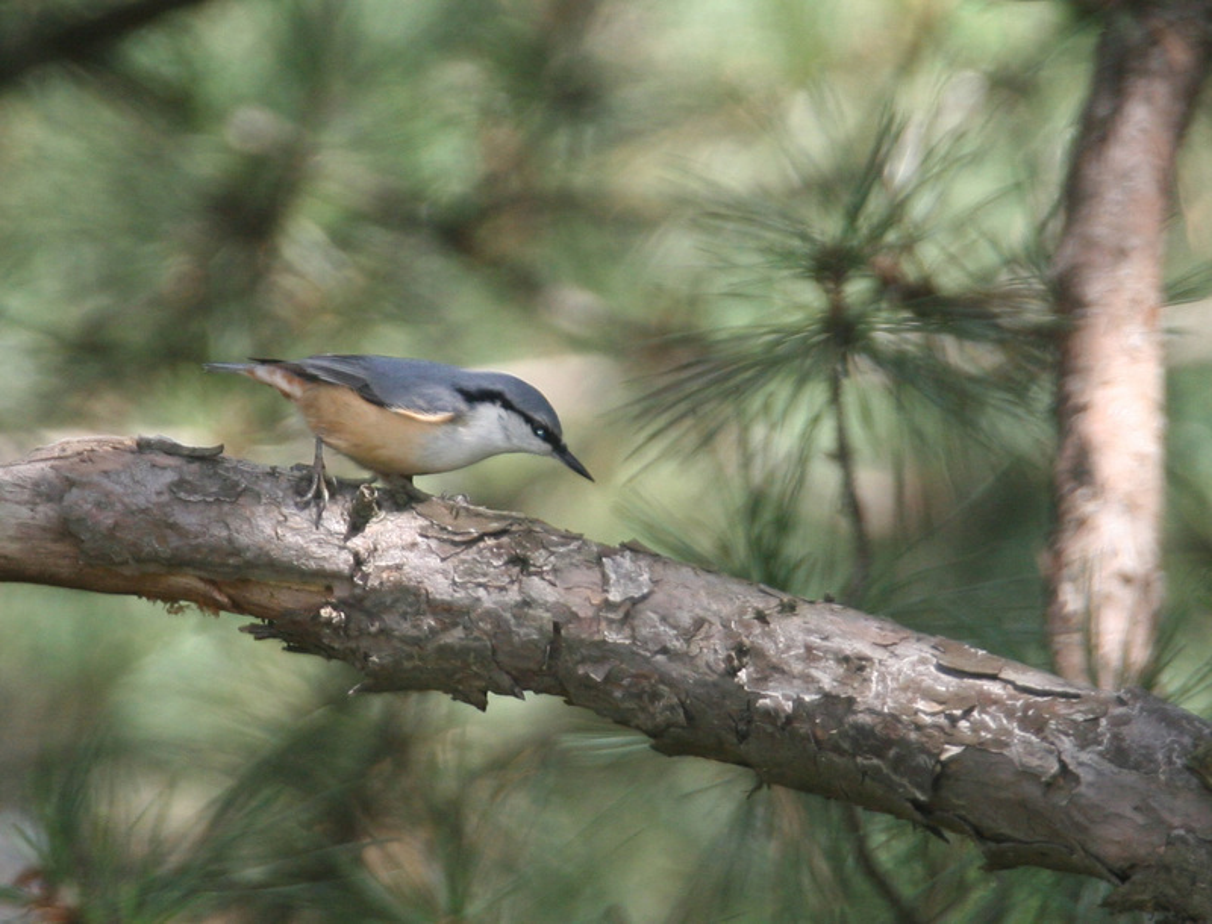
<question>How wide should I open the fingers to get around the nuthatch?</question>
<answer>About 42 mm, judging by the image.</answer>
